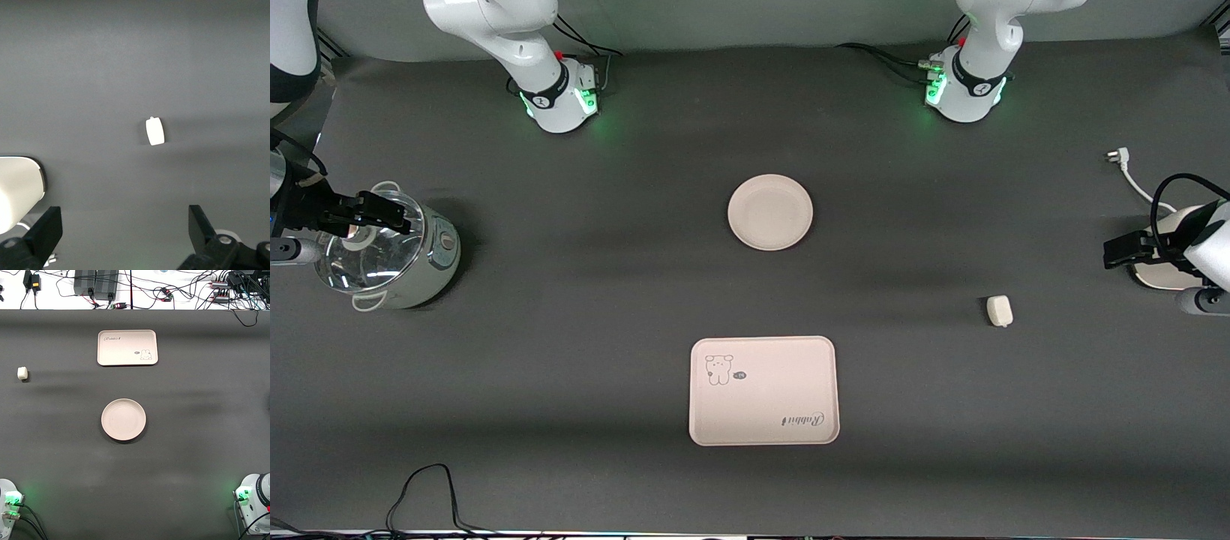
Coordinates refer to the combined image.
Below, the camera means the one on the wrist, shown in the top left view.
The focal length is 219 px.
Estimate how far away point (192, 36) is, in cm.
48.3
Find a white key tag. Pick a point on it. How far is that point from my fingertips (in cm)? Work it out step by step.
Where the fingertips would meet: at (125, 219), depth ≈ 16.4 cm
White key tag: at (155, 131), depth ≈ 51.4 cm
Forward = object depth - fingertip depth = 51.4 - 16.4 = 35.0 cm
Right of the fingertips ≈ 4.8 cm
Down from the fingertips ≈ -7.7 cm
Total distance = sqrt(forward^2 + right^2 + down^2) = sqrt(35.0^2 + 4.8^2 + (-7.7)^2) = 36.2 cm
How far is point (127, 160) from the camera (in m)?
0.570
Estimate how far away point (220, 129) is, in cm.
53.4
